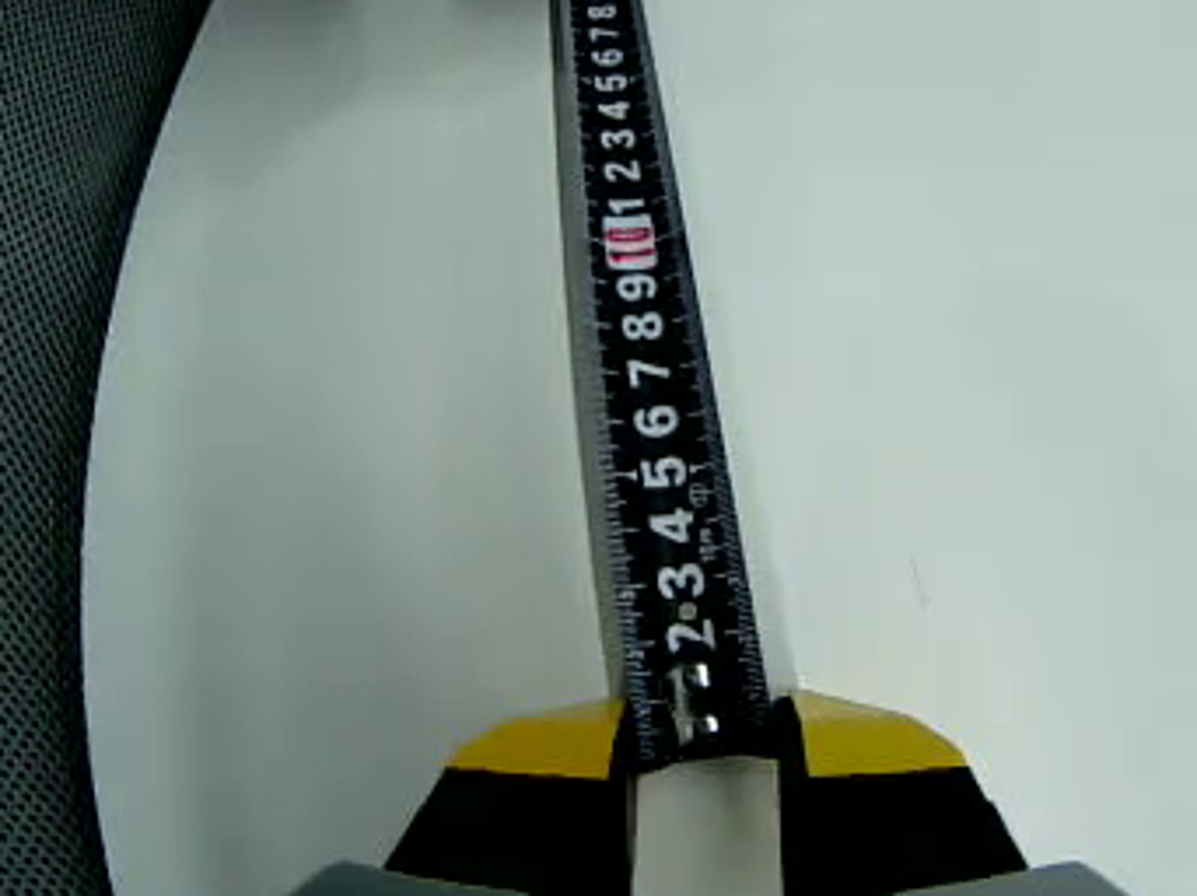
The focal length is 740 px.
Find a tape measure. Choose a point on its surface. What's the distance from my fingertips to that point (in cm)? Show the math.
Where the fingertips would meet: at (703, 691), depth ≈ 12.5 cm
Tape measure: at (666, 526), depth ≈ 12.8 cm
Ahead = object depth − fingertip depth = 12.8 − 12.5 = 0.3 cm
Right of the fingertips ≈ -0.7 cm
Down from the fingertips ≈ -3.1 cm
Total distance = √(ahead² + right² + down²) = √(0.3² + (-0.7)² + (-3.1)²) = 3.2 cm
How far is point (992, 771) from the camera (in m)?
0.116
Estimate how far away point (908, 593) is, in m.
0.132
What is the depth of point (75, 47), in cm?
18.8
